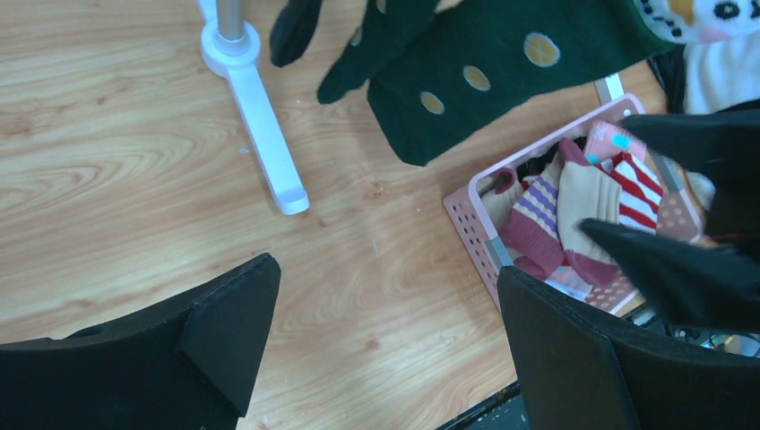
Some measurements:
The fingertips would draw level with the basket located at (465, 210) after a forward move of 19.3 cm.
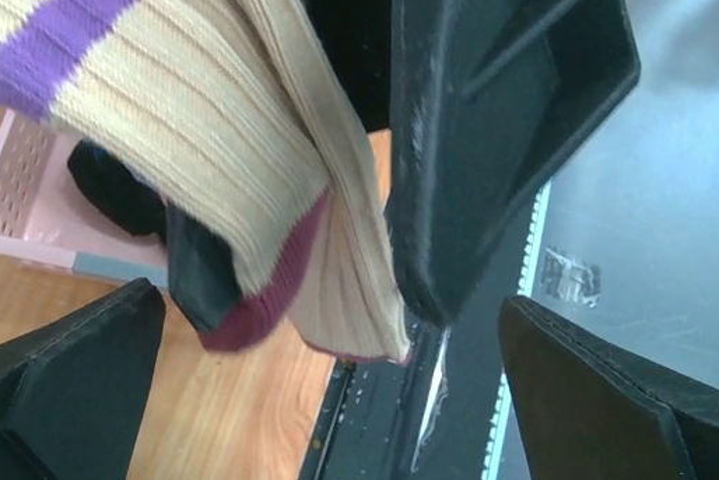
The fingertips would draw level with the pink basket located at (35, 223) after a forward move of 19.4 cm.
